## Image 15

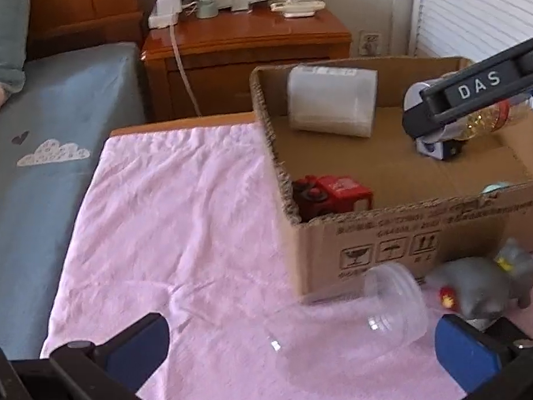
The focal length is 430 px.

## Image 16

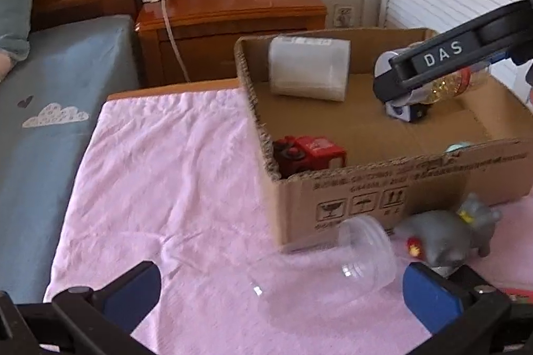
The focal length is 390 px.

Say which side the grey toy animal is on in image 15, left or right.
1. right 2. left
1.
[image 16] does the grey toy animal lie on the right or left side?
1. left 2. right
2.
